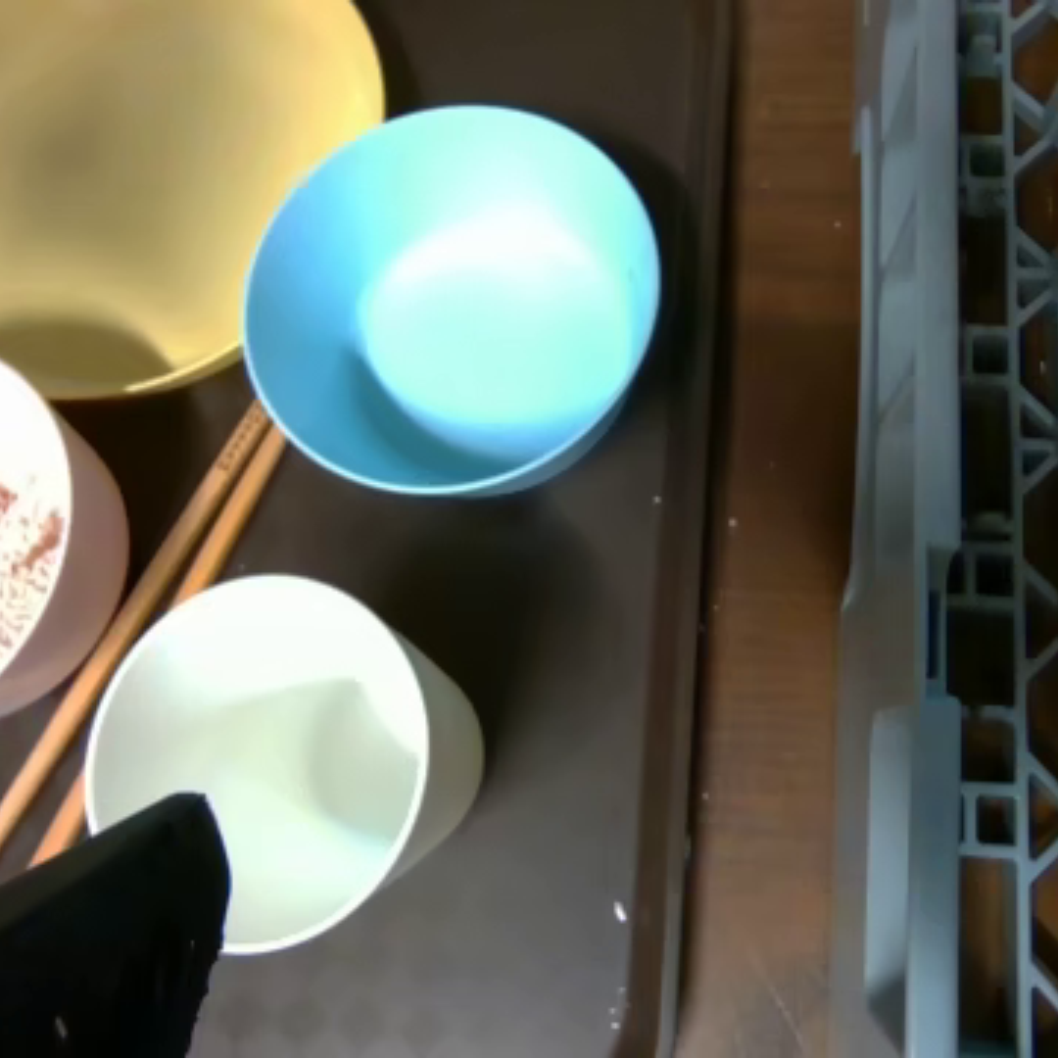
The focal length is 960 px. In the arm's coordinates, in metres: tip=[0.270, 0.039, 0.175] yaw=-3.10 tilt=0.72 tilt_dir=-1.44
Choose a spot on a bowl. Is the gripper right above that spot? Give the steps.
Bowl: at (454, 280)
Where the gripper would land: (726, 831)
Offset right in the image: about -0.087 m
Offset up in the image: about 0.170 m
Image right, in the arm's axes = (cos(yaw), sin(yaw)) = (cos(-3.10), sin(-3.10)) = (-0.999, -0.042)
Image up, in the arm's axes = (-sin(yaw), cos(yaw)) = (0.042, -0.999)
Move = offset right * image right + offset up * image up = -0.087 * (-0.999, -0.042) + 0.170 * (0.042, -0.999) = (0.094, -0.166) m
Goal = tip + move = (0.270, 0.039) + (0.094, -0.166) = (0.364, -0.127) m
Distance to move = sqrt(0.094^2 + (-0.166)^2) = 0.191 m
Lined up (within 0.02 m)? 0.191 >= 0.02, so no
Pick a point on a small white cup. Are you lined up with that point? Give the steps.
Small white cup: at (277, 709)
Where the gripper would land: (726, 831)
Offset right in the image: about -0.119 m
Offset up in the image: about 0.031 m
Image right, in the arm's axes = (cos(yaw), sin(yaw)) = (cos(-3.10), sin(-3.10)) = (-0.999, -0.042)
Image up, in the arm's axes = (-sin(yaw), cos(yaw)) = (0.042, -0.999)
Move = offset right * image right + offset up * image up = -0.119 * (-0.999, -0.042) + 0.031 * (0.042, -0.999) = (0.120, -0.026) m
Goal = tip + move = (0.270, 0.039) + (0.120, -0.026) = (0.390, 0.013) m
Distance to move = sqrt(0.120^2 + (-0.026)^2) = 0.123 m
Lined up (within 0.02 m)? 0.123 >= 0.02, so no
